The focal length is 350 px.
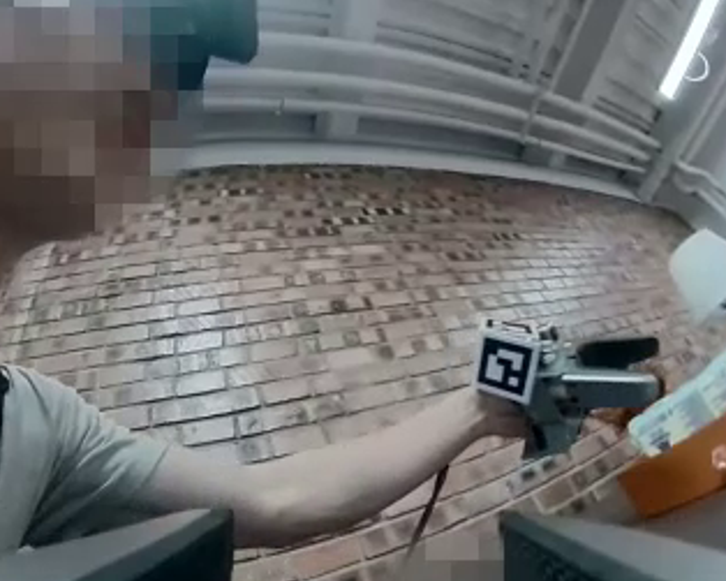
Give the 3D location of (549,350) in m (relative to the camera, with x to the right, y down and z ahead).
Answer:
(0.167, 0.050, 0.289)

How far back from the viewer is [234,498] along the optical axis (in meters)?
0.254

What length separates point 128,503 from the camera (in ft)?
0.719

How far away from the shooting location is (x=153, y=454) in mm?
249

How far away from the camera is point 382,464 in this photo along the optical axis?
0.979ft

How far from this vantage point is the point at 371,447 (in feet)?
1.018

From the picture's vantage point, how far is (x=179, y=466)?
25.3 centimetres

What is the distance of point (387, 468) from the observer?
0.296 meters

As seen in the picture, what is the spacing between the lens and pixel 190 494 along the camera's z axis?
0.242 meters

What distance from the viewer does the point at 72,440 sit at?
20.5 centimetres
